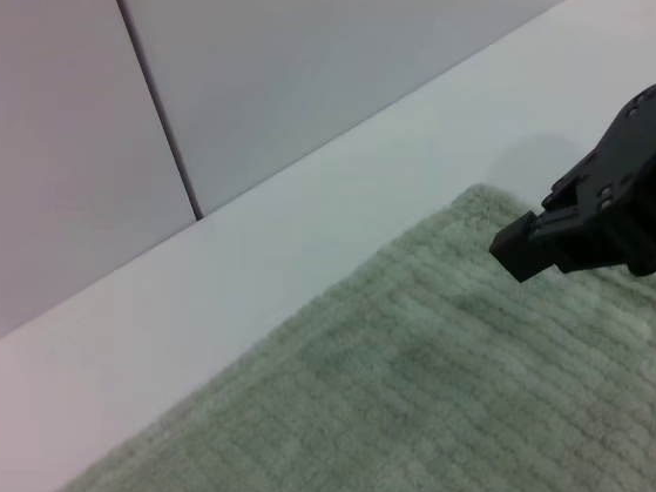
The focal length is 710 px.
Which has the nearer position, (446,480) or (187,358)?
(446,480)

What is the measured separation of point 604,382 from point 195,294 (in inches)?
7.78

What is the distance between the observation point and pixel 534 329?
1.038 feet

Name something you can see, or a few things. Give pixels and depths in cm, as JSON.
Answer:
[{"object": "grey panelled wall", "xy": [315, 65], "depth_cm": 40.8}, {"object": "towel", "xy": [457, 415], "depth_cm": 29.1}]

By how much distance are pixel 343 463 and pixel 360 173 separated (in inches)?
7.42

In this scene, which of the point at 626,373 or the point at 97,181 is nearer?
the point at 626,373

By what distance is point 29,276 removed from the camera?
35.8 centimetres

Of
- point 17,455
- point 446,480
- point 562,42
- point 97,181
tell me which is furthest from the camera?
point 562,42

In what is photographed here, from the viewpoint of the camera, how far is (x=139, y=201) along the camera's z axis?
378 millimetres

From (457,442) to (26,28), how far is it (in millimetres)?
244

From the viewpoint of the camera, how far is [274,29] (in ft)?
1.242

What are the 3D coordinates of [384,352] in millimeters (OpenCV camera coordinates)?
(25, 48, 317)

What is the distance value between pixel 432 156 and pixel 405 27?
3.27 inches

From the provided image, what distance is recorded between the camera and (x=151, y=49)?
341mm

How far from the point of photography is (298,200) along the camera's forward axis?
0.409 m

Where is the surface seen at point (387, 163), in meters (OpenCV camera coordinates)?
(0.035, -0.049, 0.422)

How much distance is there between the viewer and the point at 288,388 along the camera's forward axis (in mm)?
310

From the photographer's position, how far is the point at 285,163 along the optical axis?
0.432 meters
